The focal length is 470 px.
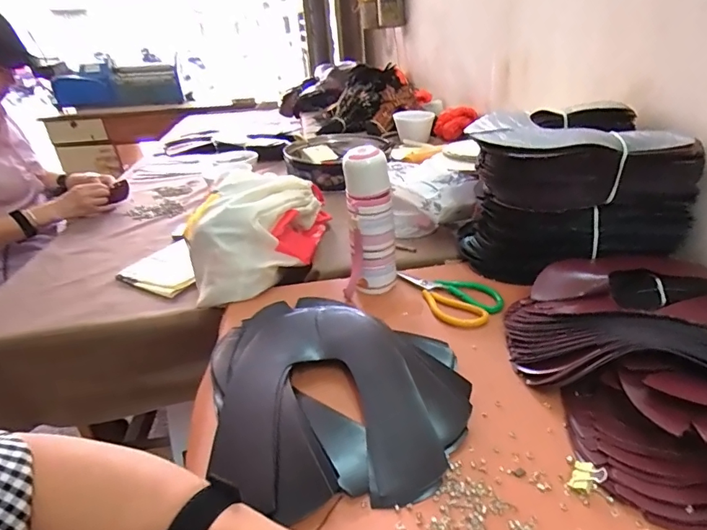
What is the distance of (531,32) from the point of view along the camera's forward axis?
40.67 inches

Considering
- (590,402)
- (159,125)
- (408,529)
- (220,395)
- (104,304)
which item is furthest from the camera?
(159,125)

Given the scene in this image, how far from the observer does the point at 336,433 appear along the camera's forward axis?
472 mm

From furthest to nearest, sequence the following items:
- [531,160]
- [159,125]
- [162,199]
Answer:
[159,125] → [162,199] → [531,160]

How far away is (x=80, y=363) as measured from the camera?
0.81 metres

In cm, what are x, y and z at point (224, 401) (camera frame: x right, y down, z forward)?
(-13.5, 14.5, 51.0)

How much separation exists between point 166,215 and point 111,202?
17.0 cm

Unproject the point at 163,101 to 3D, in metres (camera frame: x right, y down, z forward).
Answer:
(-0.874, -0.758, 2.256)

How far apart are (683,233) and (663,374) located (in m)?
0.30

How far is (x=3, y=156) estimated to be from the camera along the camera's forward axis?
119.4 centimetres

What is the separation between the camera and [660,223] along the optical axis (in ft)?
2.03

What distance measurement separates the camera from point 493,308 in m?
0.64

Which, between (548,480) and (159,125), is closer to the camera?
(548,480)

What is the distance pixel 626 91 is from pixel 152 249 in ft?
3.12

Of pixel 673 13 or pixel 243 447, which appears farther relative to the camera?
pixel 673 13

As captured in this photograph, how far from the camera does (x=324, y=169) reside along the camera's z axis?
3.325 ft

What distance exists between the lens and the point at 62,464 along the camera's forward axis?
0.987 feet

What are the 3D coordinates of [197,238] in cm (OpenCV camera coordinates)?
(-23.1, -3.9, 72.3)

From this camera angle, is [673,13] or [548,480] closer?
[548,480]

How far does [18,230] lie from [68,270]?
0.30 m

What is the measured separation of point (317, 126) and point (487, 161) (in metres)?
1.01

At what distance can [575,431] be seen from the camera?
17.19 inches

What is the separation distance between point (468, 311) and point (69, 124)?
2299mm
